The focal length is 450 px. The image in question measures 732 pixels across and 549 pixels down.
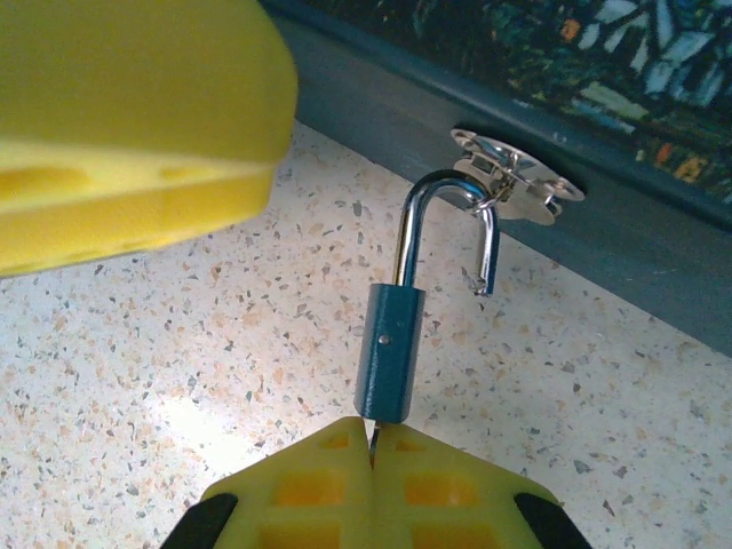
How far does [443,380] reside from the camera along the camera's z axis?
131 mm

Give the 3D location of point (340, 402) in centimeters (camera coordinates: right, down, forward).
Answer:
(-0.8, 3.7, 13.6)

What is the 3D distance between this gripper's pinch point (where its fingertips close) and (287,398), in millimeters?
54

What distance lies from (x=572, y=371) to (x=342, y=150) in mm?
95

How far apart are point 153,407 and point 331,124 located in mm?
109

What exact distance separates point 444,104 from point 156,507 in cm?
15.1

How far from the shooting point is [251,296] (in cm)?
14.6

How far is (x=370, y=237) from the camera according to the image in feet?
0.458

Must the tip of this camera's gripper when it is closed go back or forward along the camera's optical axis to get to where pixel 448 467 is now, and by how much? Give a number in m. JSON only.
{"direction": "back", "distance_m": 0.021}

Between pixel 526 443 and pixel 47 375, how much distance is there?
164 millimetres

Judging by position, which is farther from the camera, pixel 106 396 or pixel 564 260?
pixel 106 396

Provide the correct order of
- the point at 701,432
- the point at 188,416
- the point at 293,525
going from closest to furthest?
the point at 293,525, the point at 701,432, the point at 188,416

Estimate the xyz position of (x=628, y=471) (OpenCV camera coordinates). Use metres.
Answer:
(0.069, 0.051, 0.118)

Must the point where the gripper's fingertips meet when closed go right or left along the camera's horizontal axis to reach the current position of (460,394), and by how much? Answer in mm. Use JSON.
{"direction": "right", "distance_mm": 25}

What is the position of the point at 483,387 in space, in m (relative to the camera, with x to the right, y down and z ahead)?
(0.033, 0.031, 0.128)

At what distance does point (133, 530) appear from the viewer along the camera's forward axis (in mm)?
146

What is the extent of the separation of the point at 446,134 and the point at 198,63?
4.6cm

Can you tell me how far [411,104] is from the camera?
0.075 metres

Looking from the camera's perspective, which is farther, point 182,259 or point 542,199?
point 182,259

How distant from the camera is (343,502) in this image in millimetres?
63

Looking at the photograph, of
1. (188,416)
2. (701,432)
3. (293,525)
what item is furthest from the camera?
(188,416)

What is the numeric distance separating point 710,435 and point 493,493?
0.088 metres

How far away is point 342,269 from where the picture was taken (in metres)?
0.140

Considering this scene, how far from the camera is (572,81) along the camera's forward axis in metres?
0.056

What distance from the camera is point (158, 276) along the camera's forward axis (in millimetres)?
154

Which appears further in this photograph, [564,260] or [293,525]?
[564,260]

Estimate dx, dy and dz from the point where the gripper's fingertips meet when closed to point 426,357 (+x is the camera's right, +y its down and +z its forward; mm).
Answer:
(16, -11, 39)
